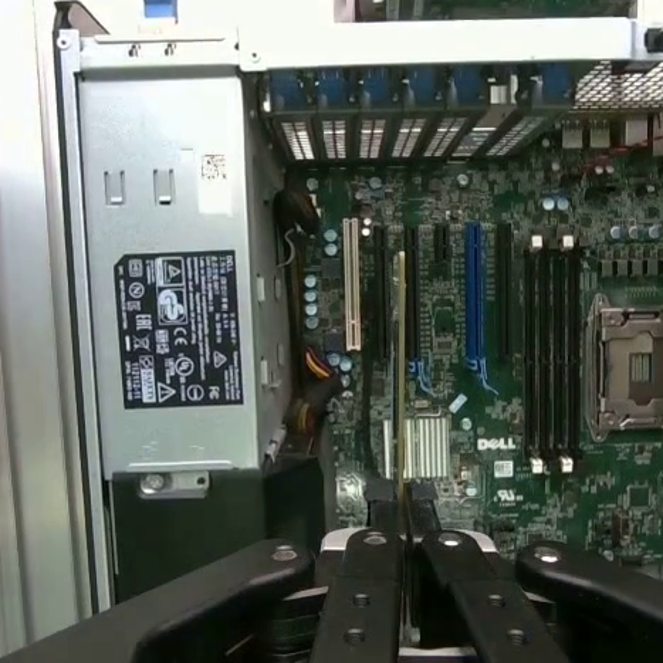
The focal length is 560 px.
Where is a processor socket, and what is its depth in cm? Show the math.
Location: (639, 381)
Edges: (638, 308), (642, 427)
Span in the image = √((642 − 638)² + (427 − 308)²) = 119 px
Actual span ≈ 8.2 cm
Depth = focal length × actual span ÷ span in the image = 560 × 8.2 ÷ 119 = 38.6 cm
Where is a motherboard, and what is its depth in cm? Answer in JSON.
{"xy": [585, 303], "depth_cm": 38.1}
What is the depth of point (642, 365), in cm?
38.4
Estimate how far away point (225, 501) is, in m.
0.237
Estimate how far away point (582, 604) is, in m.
0.091
